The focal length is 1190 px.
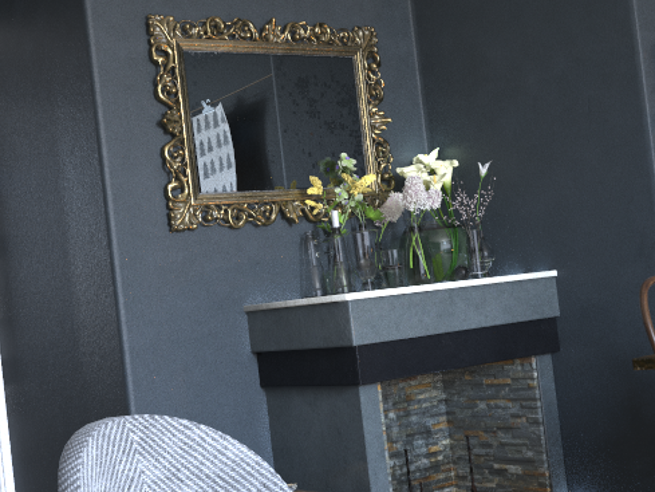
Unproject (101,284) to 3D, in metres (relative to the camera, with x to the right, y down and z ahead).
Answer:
(-0.79, 0.14, 4.11)

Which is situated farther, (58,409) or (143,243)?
(58,409)

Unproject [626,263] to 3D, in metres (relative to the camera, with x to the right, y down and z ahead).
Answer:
(1.04, 0.06, 4.19)

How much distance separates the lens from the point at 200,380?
4176 millimetres

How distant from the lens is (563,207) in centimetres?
440

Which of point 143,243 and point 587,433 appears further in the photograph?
point 587,433

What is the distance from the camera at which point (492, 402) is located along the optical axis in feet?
15.1

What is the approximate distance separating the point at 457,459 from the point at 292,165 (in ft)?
4.45

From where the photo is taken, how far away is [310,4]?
4.66 meters

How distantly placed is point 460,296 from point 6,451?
203cm

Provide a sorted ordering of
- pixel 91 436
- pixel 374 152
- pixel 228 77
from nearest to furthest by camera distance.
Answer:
pixel 91 436
pixel 228 77
pixel 374 152

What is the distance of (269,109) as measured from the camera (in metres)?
4.46

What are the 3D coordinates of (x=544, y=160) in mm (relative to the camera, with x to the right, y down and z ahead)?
(805, -318, 4456)

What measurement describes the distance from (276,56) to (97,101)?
2.56ft

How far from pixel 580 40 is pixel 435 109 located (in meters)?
0.78

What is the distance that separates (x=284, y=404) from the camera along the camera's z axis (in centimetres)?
424

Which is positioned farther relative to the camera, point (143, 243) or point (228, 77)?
point (228, 77)

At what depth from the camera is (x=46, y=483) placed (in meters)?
4.60

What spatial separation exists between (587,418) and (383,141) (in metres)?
1.34

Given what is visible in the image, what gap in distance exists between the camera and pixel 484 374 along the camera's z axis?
4.62 meters

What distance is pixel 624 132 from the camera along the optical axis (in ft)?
13.6

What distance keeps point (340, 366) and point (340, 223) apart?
33.5 inches

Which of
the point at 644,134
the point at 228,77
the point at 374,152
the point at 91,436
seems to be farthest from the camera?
the point at 374,152
